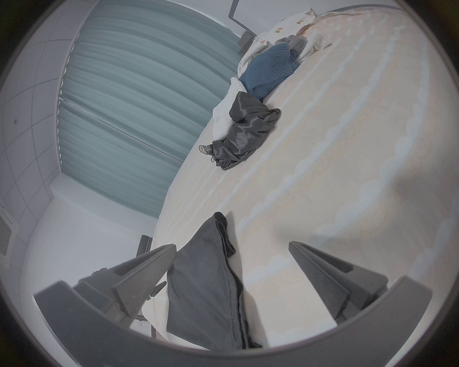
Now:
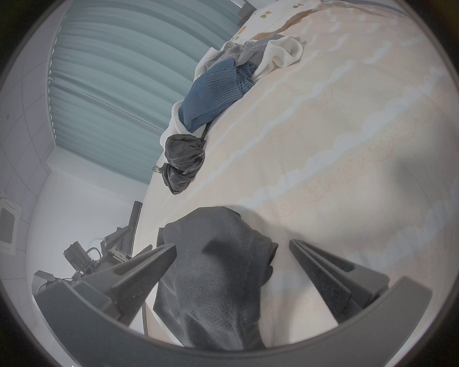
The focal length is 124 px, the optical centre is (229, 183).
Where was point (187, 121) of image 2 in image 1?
[249, 88]
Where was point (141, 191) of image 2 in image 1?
[149, 224]
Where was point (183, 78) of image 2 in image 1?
[193, 103]
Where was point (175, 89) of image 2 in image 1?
[187, 114]
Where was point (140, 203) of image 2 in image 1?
[148, 237]
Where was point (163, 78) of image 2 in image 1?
[176, 105]
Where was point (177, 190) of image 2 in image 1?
[250, 148]
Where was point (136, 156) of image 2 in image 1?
[145, 186]
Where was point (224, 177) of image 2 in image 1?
[329, 93]
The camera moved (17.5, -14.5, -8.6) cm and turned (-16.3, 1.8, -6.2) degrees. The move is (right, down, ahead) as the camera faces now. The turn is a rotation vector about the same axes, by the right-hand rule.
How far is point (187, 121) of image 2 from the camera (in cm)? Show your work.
Same point in image 1: (249, 88)
Lens distortion: too large to triangulate
Depth by eye: about 26.8 cm
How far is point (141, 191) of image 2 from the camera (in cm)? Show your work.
Same point in image 1: (149, 224)
Lens distortion: too large to triangulate
Depth by eye: about 242.4 cm
